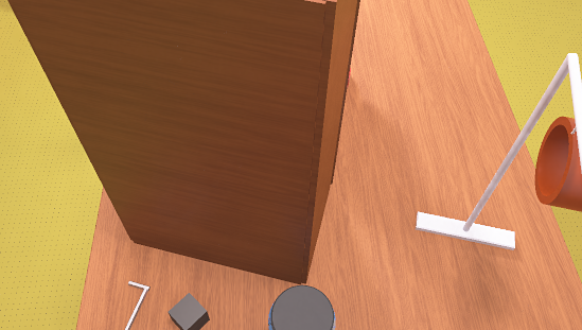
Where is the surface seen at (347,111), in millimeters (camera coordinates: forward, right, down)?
(1009, 110, -104)

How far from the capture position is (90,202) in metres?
1.744

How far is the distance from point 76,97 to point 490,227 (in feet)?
2.167

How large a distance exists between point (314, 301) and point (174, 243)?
25.3 cm

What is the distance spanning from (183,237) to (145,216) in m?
0.064

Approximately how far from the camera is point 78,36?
0.466 meters

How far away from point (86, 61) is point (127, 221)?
0.344 m

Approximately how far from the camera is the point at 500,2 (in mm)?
2374

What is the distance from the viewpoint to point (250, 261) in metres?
0.786

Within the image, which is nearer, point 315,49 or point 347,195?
point 315,49

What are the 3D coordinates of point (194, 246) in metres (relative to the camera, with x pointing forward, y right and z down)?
(0.795, -0.146, 0.123)

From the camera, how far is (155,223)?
0.761m

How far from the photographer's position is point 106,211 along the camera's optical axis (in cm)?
87.7

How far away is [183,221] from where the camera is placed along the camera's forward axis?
28.74 inches

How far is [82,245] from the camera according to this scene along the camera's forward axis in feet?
5.435
